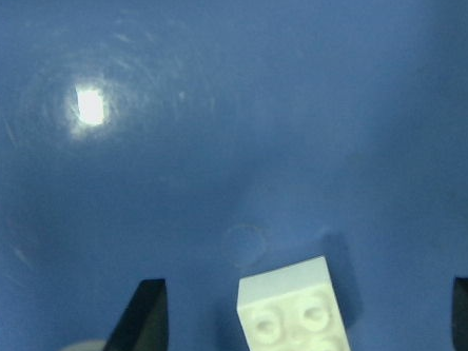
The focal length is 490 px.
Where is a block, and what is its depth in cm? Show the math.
Location: (287, 306)
Edges: (244, 334), (338, 308)
Apparent size = sqrt((338 - 244)**2 + (334 - 308)**2) = 98 px
True size ~ 3.2 cm
Depth = focal length * true size / apparent size = 490 * 3.2 / 98 = 16.0 cm
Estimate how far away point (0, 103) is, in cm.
16.9
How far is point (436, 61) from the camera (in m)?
0.168
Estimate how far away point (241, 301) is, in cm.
16.4
